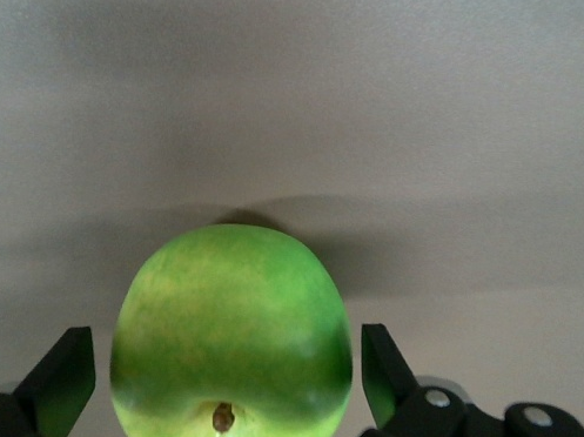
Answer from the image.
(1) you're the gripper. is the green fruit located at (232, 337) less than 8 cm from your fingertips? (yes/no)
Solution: yes
